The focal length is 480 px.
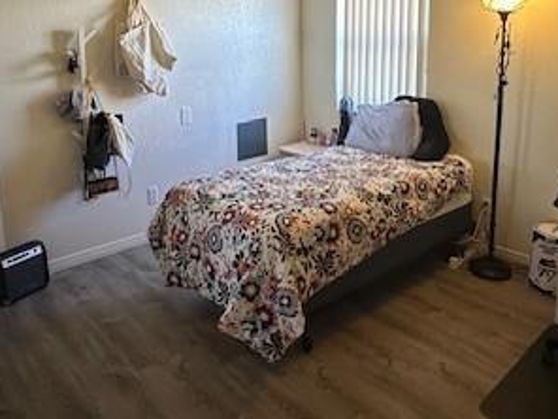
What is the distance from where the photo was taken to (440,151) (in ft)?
11.2

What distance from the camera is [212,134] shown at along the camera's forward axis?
4.04 meters

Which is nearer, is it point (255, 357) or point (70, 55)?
point (255, 357)

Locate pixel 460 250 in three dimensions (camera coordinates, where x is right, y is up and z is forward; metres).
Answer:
(1.31, -0.26, 3.52)

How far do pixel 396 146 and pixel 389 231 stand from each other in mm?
900

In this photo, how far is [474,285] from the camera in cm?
319

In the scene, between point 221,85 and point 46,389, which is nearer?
point 46,389

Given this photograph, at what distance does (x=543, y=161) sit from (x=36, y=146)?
333 centimetres

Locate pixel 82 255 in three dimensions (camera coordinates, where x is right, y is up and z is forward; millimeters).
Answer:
(-1382, -281, 3581)

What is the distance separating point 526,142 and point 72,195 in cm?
312

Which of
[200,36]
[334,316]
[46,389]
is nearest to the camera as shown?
[46,389]

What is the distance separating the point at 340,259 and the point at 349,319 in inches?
17.7

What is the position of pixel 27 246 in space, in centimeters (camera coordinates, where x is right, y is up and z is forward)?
(-157, -19, 319)

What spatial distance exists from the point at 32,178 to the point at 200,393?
1813 mm

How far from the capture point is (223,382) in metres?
2.46

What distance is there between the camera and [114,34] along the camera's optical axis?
3276 millimetres

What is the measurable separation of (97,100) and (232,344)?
1.84 meters

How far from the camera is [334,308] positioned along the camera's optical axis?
3012mm

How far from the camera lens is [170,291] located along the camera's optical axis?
10.6 feet

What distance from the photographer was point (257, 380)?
2461mm

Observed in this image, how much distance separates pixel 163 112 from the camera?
3.68 meters

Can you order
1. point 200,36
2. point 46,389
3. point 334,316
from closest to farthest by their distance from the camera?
1. point 46,389
2. point 334,316
3. point 200,36

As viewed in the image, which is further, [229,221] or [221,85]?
[221,85]
